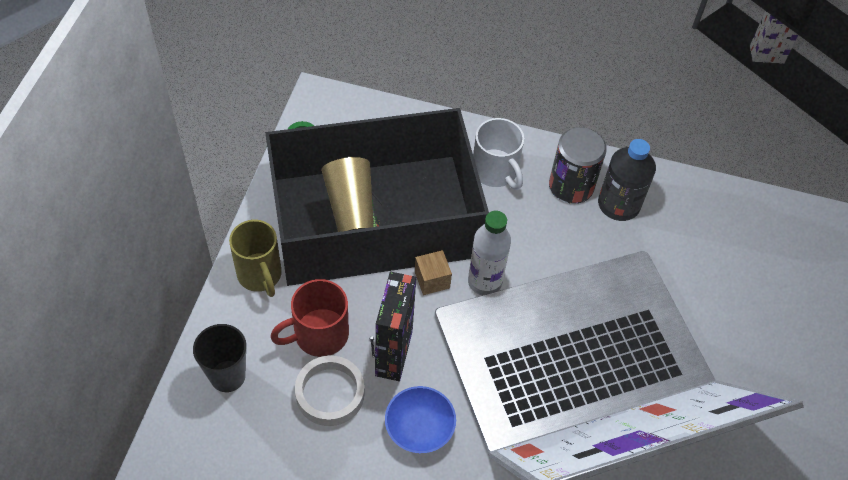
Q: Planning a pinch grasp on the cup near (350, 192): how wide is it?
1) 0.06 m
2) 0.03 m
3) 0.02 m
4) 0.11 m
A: 1)
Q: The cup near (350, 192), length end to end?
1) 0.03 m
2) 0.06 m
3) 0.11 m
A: 3)
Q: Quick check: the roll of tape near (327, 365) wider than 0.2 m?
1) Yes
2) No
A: 2)
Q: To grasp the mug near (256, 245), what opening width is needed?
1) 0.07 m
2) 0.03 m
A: 1)
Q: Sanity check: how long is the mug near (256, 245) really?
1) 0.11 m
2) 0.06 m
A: 1)
